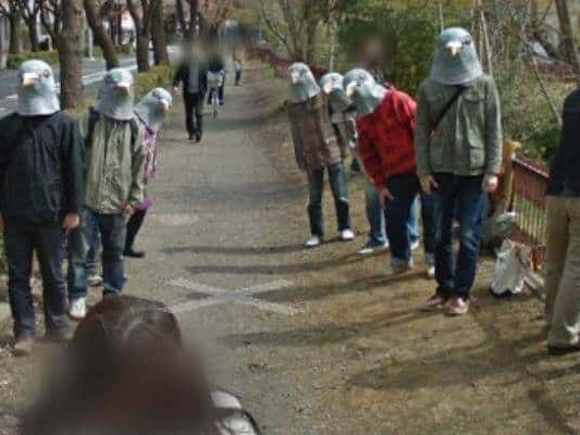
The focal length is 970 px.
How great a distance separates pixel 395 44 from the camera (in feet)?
57.8

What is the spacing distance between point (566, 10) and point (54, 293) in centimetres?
713

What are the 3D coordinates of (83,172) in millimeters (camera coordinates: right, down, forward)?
(-1249, -273, 5878)

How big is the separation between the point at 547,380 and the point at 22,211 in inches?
120

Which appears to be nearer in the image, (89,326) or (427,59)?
(89,326)

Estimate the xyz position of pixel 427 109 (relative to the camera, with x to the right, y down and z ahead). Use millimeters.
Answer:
(869, -686, 6139)

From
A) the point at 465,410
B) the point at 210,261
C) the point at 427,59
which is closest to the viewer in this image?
the point at 465,410

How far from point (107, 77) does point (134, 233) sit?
1957 millimetres

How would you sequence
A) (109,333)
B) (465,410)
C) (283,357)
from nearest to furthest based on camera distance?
(109,333)
(465,410)
(283,357)

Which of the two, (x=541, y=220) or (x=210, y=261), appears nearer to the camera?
(x=541, y=220)

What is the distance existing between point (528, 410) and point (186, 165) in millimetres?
10330

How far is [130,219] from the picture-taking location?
7.72 m

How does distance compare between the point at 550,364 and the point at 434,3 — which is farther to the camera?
the point at 434,3

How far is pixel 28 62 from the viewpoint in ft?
18.5

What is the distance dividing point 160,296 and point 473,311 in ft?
7.61

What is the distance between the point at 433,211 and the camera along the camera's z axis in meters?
6.96

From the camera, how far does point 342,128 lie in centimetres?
836

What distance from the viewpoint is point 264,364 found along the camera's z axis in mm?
5709

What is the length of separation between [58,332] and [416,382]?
208 centimetres

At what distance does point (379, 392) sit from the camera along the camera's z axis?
521cm

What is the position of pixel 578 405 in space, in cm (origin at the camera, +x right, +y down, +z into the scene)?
(145, 94, 487)

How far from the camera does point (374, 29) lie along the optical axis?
18545 millimetres

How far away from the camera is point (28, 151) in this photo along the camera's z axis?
5498mm
